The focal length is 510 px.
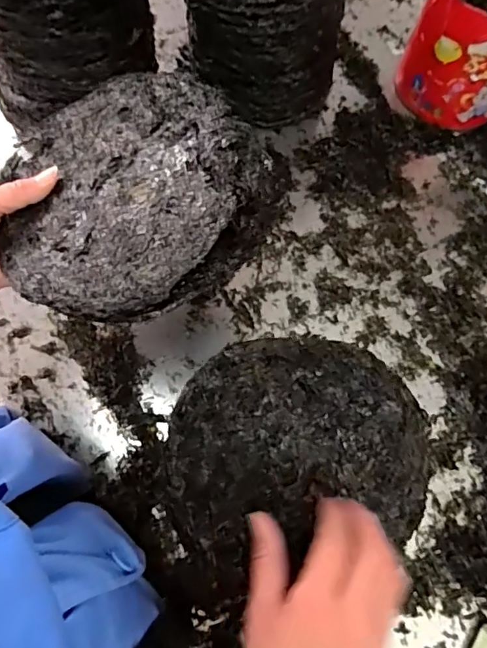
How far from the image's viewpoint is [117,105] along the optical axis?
1.263ft

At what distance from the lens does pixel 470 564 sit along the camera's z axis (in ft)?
1.819

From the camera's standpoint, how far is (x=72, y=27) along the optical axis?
52.0 cm

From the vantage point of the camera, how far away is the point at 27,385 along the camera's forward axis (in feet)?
2.001

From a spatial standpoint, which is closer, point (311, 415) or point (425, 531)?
point (311, 415)

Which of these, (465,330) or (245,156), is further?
(465,330)

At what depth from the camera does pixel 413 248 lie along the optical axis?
0.667m

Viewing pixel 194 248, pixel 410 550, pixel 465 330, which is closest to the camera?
pixel 194 248

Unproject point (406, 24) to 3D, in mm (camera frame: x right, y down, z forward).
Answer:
(260, -481, 790)

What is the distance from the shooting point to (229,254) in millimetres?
342

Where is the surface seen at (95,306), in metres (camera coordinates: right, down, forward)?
(-0.094, -0.012, 0.323)

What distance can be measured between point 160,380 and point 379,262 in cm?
32.1

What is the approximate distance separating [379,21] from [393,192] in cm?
31.7

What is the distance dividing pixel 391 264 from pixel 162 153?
15.70 inches

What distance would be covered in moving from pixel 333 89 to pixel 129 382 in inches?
20.36

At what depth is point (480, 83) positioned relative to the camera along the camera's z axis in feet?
2.070

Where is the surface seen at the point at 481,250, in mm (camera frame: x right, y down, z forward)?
(317, -99, 667)

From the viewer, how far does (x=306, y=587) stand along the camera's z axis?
306 millimetres

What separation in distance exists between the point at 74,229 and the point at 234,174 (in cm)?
11.5

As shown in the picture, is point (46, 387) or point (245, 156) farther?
point (46, 387)

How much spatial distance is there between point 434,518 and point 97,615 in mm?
396

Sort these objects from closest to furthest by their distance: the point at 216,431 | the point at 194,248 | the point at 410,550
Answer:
the point at 194,248 → the point at 216,431 → the point at 410,550

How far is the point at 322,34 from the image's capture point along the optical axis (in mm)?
629
